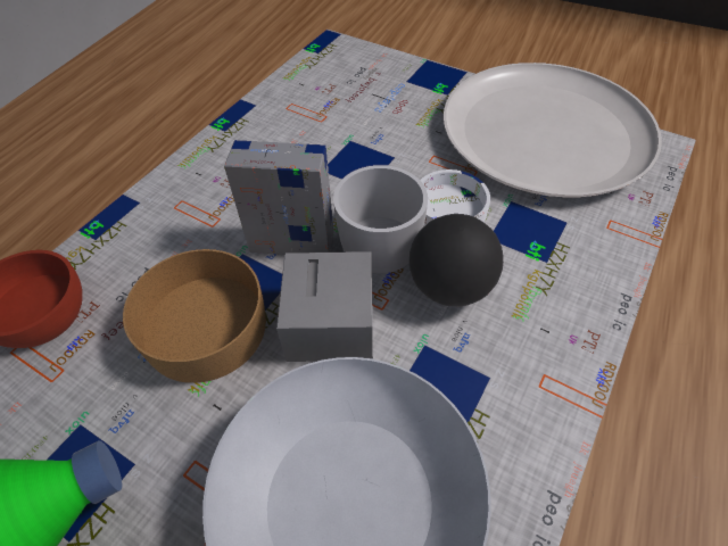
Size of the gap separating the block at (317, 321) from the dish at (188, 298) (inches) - 0.6 in
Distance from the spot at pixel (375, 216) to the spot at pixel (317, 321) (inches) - 5.6 in
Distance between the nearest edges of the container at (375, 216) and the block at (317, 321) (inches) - 0.4 in
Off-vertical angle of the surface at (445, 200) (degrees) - 90°
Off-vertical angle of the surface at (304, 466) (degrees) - 90°
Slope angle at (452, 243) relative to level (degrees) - 23°
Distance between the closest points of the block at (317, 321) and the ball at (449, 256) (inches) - 1.1 in
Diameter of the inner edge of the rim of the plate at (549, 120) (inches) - 7.7 in
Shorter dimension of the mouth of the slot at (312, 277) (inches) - 0.3 in
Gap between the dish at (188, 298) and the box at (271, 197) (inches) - 1.1 in
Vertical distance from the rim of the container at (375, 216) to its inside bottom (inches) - 2.0 in
